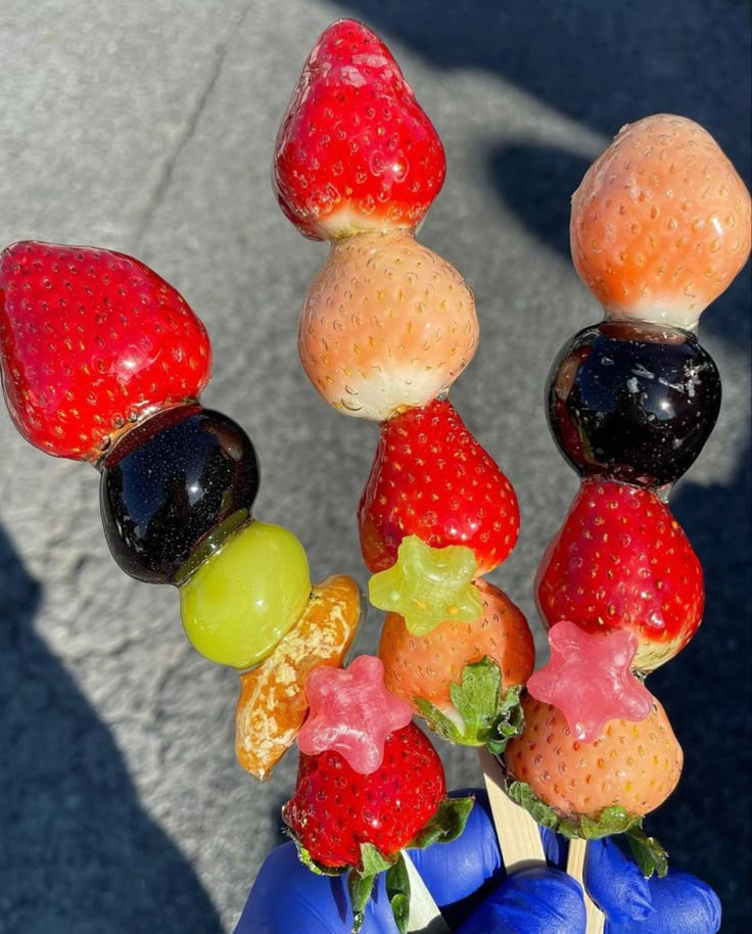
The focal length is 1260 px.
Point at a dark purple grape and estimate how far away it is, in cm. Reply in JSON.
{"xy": [175, 491], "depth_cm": 20.6}
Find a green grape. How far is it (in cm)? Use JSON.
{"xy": [246, 595], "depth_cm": 21.2}
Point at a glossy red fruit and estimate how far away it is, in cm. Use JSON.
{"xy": [355, 142], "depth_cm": 21.1}
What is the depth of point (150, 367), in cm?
20.9
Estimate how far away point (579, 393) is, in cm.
21.3
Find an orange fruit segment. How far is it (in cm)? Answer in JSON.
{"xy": [290, 672], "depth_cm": 21.6}
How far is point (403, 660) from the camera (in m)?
0.215
